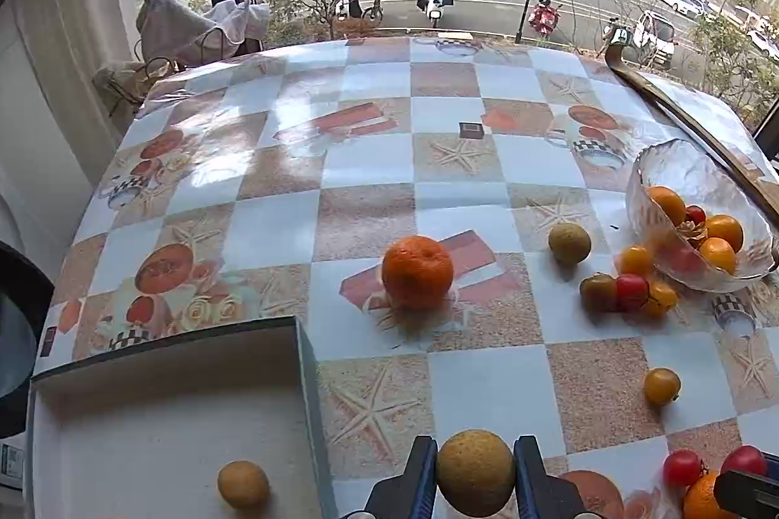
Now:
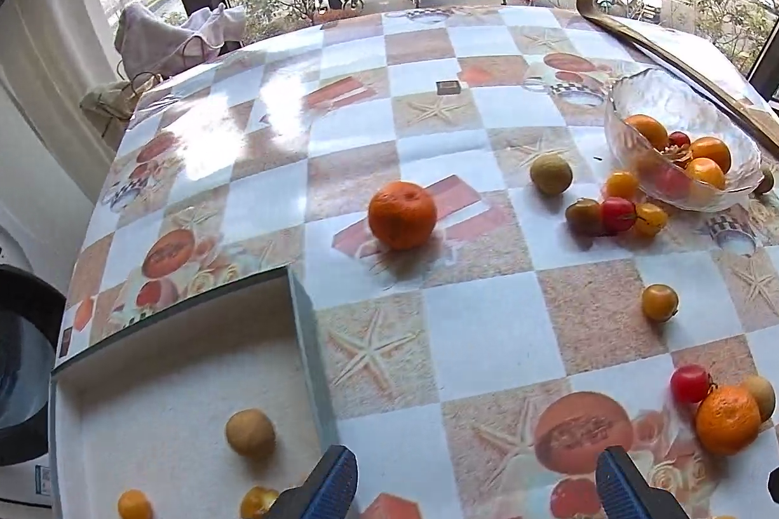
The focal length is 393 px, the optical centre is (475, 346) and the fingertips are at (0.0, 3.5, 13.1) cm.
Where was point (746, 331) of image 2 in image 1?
[738, 415]
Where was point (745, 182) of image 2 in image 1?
[755, 267]
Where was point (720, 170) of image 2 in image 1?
[731, 251]
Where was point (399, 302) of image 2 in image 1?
[406, 363]
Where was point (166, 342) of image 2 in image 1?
[160, 369]
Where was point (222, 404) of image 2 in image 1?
[215, 446]
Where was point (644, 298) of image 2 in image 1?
[647, 380]
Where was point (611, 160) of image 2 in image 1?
[629, 233]
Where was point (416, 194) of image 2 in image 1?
[435, 254]
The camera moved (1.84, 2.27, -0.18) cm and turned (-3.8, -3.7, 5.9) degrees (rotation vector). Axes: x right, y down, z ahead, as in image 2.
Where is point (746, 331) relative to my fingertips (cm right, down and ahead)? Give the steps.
Match in image 1: (738, 415)
Lens distortion: too large to triangulate
Estimated depth ≈ 21.4 cm
Right of the camera ≈ 17.9 cm
Down from the camera ≈ -1.0 cm
Offset = (right, down, depth) − fingertips = (17.9, -1.0, 21.4) − (0.0, 3.5, 13.1) = (17.9, -4.5, 8.3) cm
Would closing now pinch that exact spot? no
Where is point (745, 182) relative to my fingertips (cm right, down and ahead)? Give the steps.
Match in image 1: (755, 267)
Lens distortion: too large to triangulate
Estimated depth ≈ 21.9 cm
Right of the camera ≈ 19.7 cm
Down from the camera ≈ -12.0 cm
Offset = (right, down, depth) − fingertips = (19.7, -12.0, 21.9) − (0.0, 3.5, 13.1) = (19.7, -15.5, 8.8) cm
Would closing now pinch that exact spot? no
